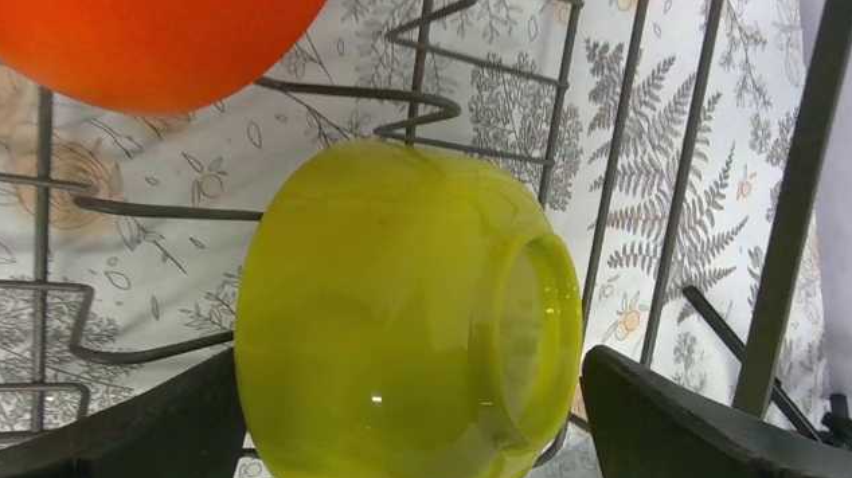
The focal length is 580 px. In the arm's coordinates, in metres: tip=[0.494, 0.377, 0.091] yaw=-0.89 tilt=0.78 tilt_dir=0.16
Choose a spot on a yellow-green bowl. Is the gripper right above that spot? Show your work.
Yellow-green bowl: at (407, 308)
Spot straight below the gripper: (416, 355)
Gap right in the picture ~ -0.010 m
Gap up in the picture ~ 0.018 m
Picture right, in the arm's axes = (cos(yaw), sin(yaw)) = (cos(-0.89), sin(-0.89)) = (0.629, -0.777)
Picture up, in the arm's axes = (-sin(yaw), cos(yaw)) = (0.777, 0.629)
Move = gap right * picture right + gap up * picture up = -0.010 * (0.629, -0.777) + 0.018 * (0.777, 0.629) = (0.008, 0.019) m
Goal = tip + move = (0.494, 0.377) + (0.008, 0.019) = (0.502, 0.396) m
Distance to move = sqrt(0.008**2 + 0.019**2) = 0.021 m
Lined up (within 0.02 m)? 0.021 >= 0.02, so no
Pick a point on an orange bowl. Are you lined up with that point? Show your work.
Orange bowl: at (143, 32)
Spot straight below the gripper: (416, 355)
Gap right in the picture ~ -0.057 m
Gap up in the picture ~ 0.072 m
Picture right, in the arm's axes = (cos(yaw), sin(yaw)) = (cos(-0.89), sin(-0.89)) = (0.629, -0.777)
Picture up, in the arm's axes = (-sin(yaw), cos(yaw)) = (0.777, 0.629)
Move = gap right * picture right + gap up * picture up = -0.057 * (0.629, -0.777) + 0.072 * (0.777, 0.629) = (0.020, 0.090) m
Goal = tip + move = (0.494, 0.377) + (0.020, 0.090) = (0.514, 0.467) m
Distance to move = sqrt(0.020**2 + 0.090**2) = 0.092 m
Lined up (within 0.02 m)? 0.092 >= 0.02, so no
